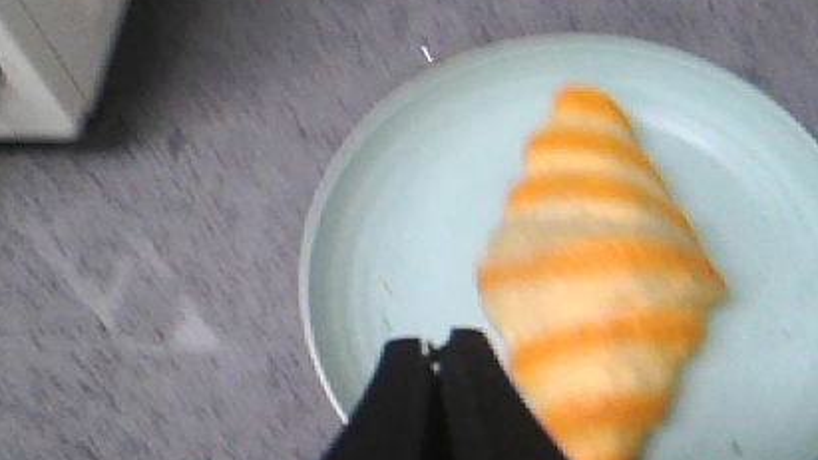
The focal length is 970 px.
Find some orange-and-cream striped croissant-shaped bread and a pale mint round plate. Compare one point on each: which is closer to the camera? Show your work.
Orange-and-cream striped croissant-shaped bread: pixel (596, 277), depth ≈ 31.4 cm
Pale mint round plate: pixel (407, 204), depth ≈ 38.3 cm
Comparison: 31.4 < 38.3
Answer: orange-and-cream striped croissant-shaped bread
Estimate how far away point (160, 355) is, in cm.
36.2
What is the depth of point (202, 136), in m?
0.413
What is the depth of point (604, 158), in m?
0.347
